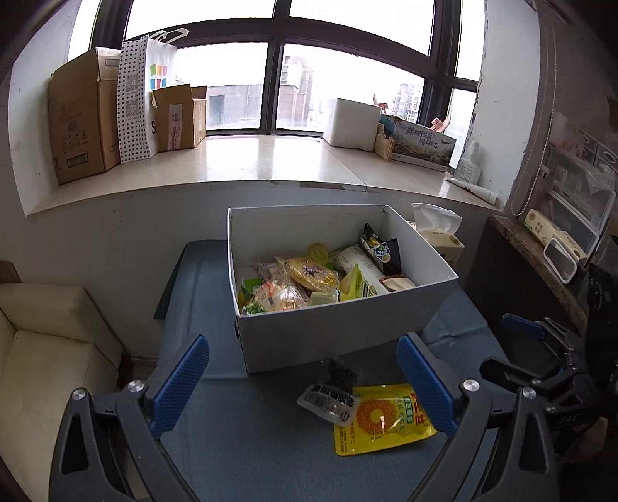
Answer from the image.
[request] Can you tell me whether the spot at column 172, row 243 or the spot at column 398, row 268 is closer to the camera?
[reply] The spot at column 398, row 268
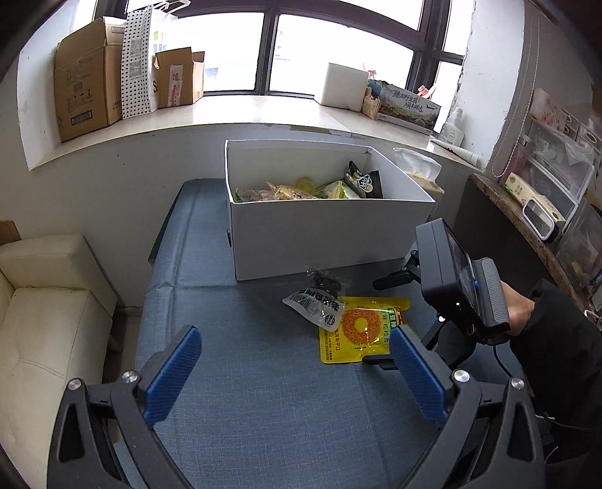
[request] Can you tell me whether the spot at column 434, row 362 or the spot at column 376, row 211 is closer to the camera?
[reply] The spot at column 434, row 362
